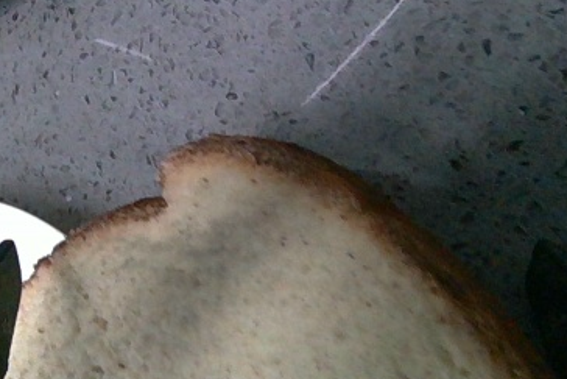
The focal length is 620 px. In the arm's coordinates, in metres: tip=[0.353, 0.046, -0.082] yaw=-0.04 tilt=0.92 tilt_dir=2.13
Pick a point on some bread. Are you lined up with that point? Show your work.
Bread: at (254, 326)
Spot straight below the gripper: (261, 261)
Gap right in the image: about 0.001 m
Gap up in the image: about -0.009 m
Image right, in the arm's axes = (cos(yaw), sin(yaw)) = (cos(-0.04), sin(-0.04)) = (0.999, -0.040)
Image up, in the arm's axes = (-sin(yaw), cos(yaw)) = (0.040, 0.999)
Move = gap right * image right + gap up * image up = 0.001 * (0.999, -0.040) + (-0.009) * (0.040, 0.999) = (0.001, -0.009) m
Goal = tip + move = (0.353, 0.046) + (0.001, -0.009) = (0.354, 0.037) m
Length of the move = sqrt(0.001^2 + (-0.009)^2) = 0.009 m
Lined up (within 0.02 m)? 0.009 < 0.02, so yes
